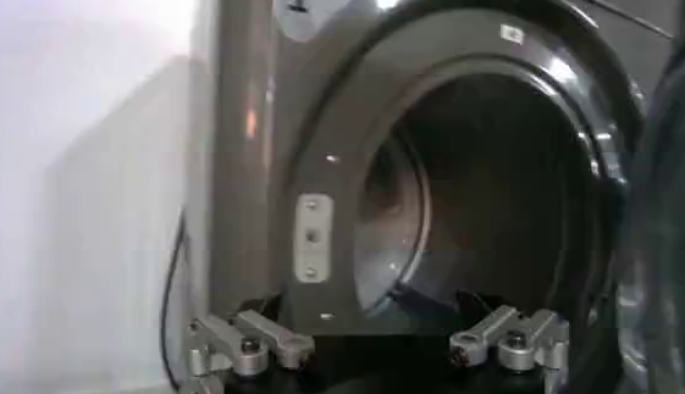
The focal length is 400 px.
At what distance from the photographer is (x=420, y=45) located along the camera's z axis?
0.44 m

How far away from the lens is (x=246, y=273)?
0.38m

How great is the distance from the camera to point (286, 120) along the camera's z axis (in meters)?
0.38

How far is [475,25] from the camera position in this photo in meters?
0.46

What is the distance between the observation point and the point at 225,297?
15.07 inches

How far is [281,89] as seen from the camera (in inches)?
14.76

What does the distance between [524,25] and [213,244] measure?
44.5 cm

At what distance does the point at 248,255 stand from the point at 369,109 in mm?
189

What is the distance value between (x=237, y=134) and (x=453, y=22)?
272 millimetres

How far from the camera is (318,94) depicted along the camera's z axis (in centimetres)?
39.1

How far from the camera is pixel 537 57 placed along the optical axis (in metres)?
0.51

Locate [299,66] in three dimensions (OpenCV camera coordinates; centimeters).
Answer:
(-4.0, -12.2, 38.1)

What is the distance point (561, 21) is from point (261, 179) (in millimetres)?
421

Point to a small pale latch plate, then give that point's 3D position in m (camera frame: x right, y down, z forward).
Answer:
(314,237), at (-0.027, 0.040, 0.400)

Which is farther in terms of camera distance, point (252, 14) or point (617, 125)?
point (617, 125)

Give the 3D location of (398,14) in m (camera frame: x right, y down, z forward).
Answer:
(0.058, -0.189, 0.418)

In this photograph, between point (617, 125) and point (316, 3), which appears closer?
point (316, 3)
